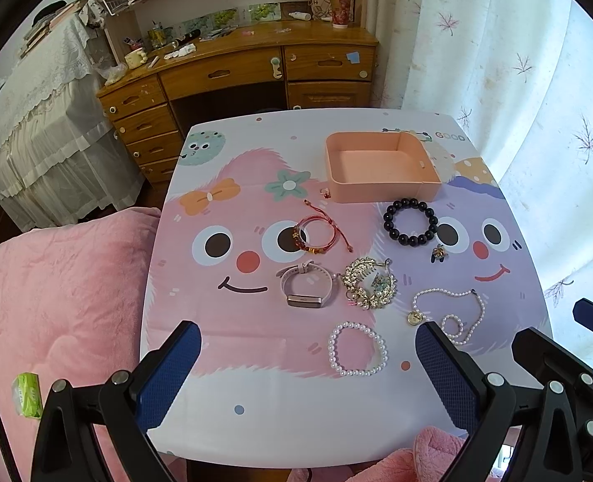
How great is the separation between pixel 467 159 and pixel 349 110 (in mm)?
286

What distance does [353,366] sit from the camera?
10.85 inches

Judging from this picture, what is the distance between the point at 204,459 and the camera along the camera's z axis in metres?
0.220

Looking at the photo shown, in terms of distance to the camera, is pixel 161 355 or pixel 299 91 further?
pixel 299 91

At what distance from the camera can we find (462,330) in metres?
0.278

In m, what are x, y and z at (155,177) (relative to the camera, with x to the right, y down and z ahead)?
(-0.778, -0.357, 1.228)

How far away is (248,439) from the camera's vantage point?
236 millimetres

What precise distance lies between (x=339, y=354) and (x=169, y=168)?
4.158 ft

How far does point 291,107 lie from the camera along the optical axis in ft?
3.105

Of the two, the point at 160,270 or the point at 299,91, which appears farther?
the point at 299,91

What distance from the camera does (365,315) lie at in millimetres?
305

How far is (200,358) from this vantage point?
0.290m

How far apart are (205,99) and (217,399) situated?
51.11 inches

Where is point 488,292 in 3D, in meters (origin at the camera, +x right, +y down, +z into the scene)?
(0.289, 0.075, 0.300)

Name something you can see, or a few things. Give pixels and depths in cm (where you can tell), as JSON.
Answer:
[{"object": "pearl bracelet", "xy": [357, 349]}, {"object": "black bead bracelet", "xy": [411, 222]}, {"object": "tiny ring", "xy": [326, 193]}, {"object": "small brooch", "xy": [438, 253], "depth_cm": 33.1}, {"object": "white curtain", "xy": [556, 115]}, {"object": "pink watch band", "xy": [307, 290]}]

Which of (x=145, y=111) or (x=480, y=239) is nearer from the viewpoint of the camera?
(x=480, y=239)

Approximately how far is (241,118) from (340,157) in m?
0.266

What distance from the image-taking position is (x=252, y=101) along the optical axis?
1.182 m
